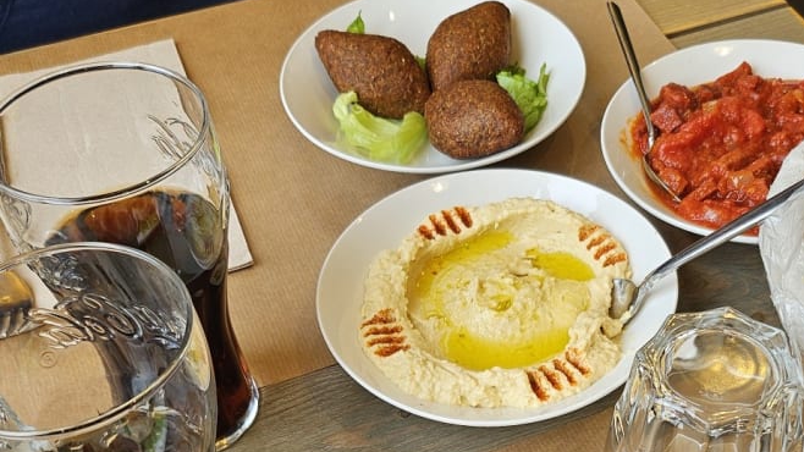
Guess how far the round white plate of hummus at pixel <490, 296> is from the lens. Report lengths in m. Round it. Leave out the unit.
0.79
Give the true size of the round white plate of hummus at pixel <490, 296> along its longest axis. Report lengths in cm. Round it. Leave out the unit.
18
